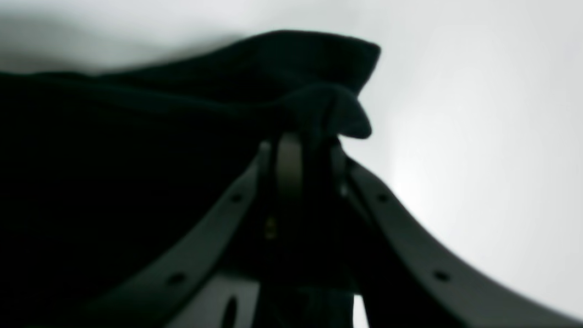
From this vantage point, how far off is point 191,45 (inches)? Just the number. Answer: 7.4
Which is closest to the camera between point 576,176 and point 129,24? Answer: point 129,24
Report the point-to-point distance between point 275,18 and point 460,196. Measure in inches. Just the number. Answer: 8.4
